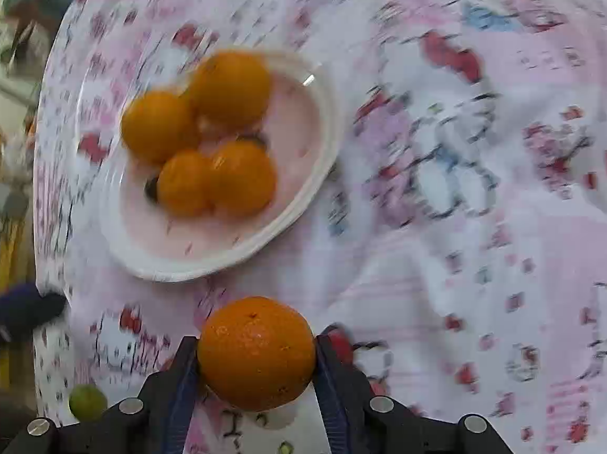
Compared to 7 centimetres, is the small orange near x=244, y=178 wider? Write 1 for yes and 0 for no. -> 0
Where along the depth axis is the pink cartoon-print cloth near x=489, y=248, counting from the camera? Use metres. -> 0.129 metres or so.
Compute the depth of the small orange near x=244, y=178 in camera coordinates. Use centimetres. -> The camera is 17.9 centimetres from the small orange near x=244, y=178.
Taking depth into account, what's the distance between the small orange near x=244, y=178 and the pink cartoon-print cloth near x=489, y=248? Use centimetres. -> About 13.7 centimetres.
